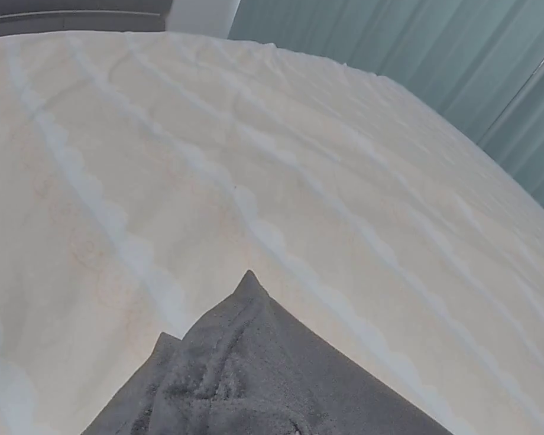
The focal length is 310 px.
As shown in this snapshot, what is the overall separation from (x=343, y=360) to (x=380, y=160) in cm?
28.4

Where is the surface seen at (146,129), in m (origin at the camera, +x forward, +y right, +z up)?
(0.239, -0.099, 0.072)

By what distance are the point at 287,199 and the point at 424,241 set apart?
13.5 centimetres

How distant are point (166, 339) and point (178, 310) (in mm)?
17

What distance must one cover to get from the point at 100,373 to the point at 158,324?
32mm

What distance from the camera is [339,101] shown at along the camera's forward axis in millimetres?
539

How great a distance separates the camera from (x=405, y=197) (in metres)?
0.32

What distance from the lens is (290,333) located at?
14.1 cm

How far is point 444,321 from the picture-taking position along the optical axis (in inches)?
7.68

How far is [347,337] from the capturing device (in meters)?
0.16

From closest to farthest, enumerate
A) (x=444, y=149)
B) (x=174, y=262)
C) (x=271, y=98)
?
(x=174, y=262) < (x=271, y=98) < (x=444, y=149)

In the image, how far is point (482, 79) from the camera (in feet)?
3.85

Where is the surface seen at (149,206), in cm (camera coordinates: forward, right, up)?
(17.5, -7.1, 0.8)

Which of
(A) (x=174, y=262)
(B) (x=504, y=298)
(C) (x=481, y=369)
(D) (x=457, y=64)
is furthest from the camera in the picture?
(D) (x=457, y=64)

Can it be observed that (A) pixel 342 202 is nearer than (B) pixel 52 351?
No

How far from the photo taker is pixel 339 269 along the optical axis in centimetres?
19.4

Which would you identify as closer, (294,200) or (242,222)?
(242,222)

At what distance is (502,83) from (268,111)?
4.418 ft

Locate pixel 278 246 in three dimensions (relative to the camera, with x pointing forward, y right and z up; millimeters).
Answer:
(190, 4, -18)

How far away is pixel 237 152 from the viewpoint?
0.25 meters

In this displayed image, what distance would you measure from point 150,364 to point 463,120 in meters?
1.58

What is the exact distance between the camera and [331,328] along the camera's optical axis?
15.8 cm

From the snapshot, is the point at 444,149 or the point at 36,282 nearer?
the point at 36,282
